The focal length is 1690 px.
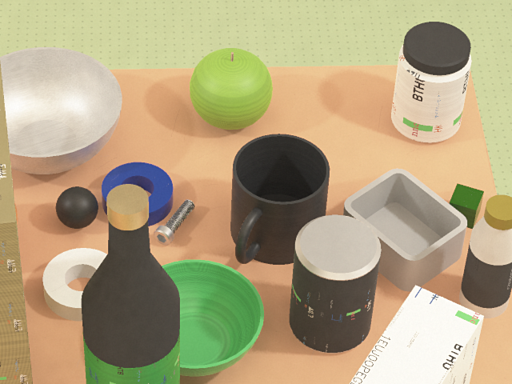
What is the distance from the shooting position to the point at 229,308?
4.972 ft

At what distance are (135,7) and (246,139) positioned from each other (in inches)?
59.45

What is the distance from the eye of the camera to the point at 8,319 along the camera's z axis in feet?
4.155

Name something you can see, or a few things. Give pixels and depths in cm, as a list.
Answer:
- mug (276, 180): 161.2 cm
- cube (467, 202): 159.7 cm

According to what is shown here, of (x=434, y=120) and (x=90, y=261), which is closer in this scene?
(x=90, y=261)

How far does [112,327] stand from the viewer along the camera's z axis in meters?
1.270

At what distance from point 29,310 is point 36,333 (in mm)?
28

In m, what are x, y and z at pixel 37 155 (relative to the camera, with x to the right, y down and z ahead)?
(-0.204, -0.034, 1.572)

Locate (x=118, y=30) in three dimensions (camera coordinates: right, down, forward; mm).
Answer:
(-254, -296, 3101)

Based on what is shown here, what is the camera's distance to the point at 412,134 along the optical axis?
167.6 cm

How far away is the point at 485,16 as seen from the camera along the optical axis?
3166mm

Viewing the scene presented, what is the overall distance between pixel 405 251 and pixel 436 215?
4.5cm

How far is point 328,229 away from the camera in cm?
145.6

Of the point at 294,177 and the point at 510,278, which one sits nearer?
the point at 510,278

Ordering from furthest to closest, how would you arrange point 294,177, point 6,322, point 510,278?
point 294,177, point 510,278, point 6,322

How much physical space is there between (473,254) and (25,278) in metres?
0.409

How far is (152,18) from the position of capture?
3.127 m

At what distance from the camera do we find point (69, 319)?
4.981 feet
